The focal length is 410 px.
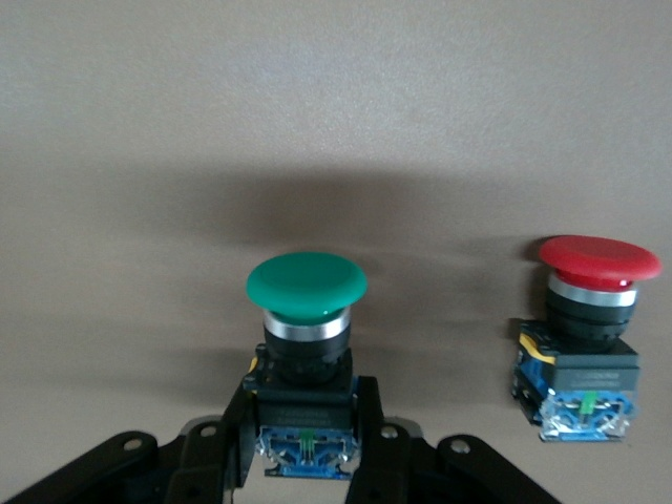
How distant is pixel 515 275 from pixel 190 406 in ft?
0.528

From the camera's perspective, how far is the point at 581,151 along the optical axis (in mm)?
159

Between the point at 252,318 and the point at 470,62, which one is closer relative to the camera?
the point at 470,62

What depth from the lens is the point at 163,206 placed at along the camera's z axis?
0.558 feet

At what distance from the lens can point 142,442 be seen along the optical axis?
4.35 inches

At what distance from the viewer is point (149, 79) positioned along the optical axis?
0.158 m

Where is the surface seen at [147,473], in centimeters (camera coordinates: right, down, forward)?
(-5.0, 5.7, 10.5)

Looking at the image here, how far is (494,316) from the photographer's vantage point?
0.178 meters

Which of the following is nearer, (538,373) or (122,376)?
(538,373)

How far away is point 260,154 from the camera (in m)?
0.163

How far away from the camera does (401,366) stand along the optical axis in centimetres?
18.5

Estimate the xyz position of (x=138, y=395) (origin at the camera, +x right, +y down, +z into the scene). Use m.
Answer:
(-0.096, 0.068, 0.193)

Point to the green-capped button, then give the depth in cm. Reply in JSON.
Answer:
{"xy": [306, 284], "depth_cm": 13.0}

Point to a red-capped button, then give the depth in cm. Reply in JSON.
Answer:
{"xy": [586, 315], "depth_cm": 15.0}

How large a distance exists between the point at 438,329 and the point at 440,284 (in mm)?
21

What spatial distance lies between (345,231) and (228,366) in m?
0.084

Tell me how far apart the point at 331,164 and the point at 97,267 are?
112 millimetres

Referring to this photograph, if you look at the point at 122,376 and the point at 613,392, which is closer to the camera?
the point at 613,392

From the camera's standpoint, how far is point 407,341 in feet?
0.597
